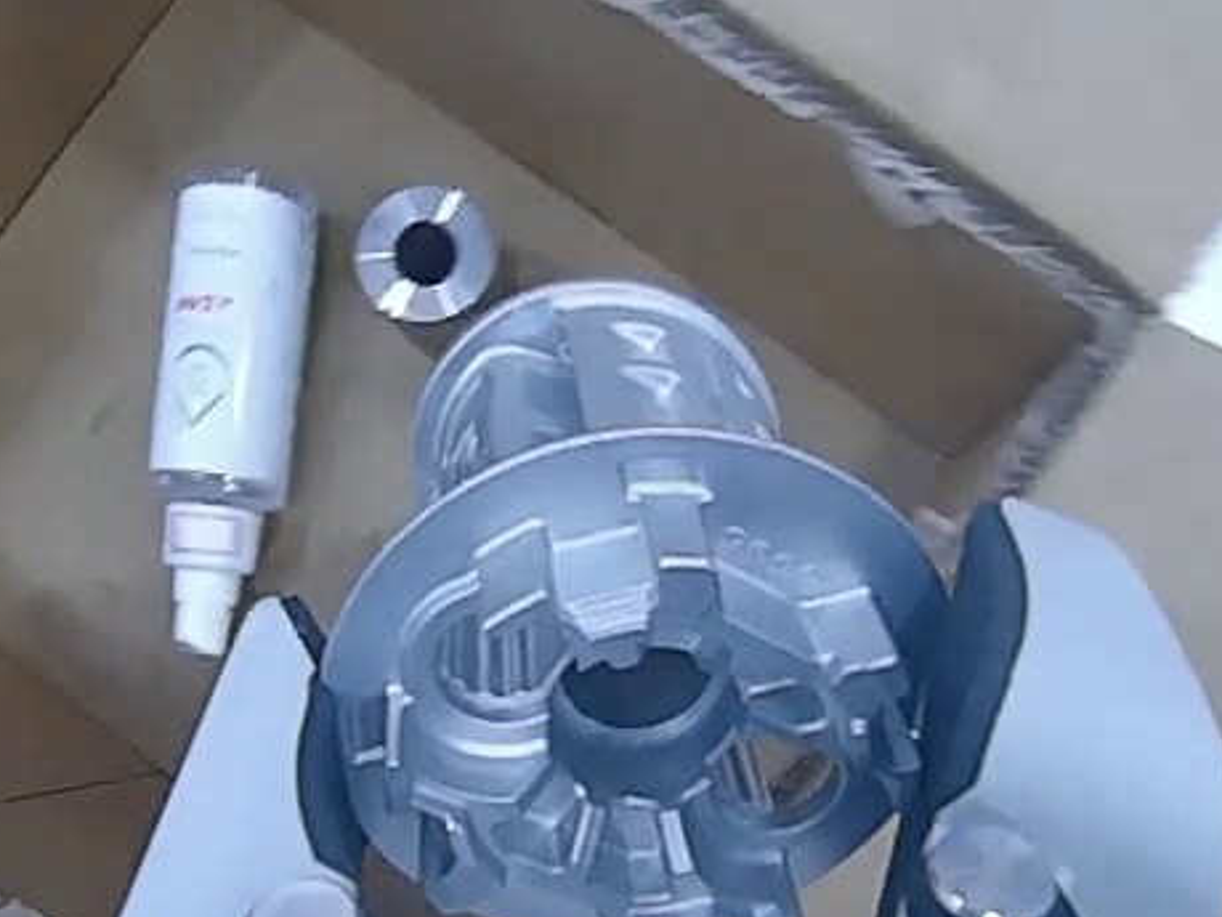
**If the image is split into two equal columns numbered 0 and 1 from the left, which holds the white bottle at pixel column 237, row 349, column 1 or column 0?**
column 0

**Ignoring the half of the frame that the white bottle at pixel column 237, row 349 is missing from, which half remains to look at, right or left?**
left

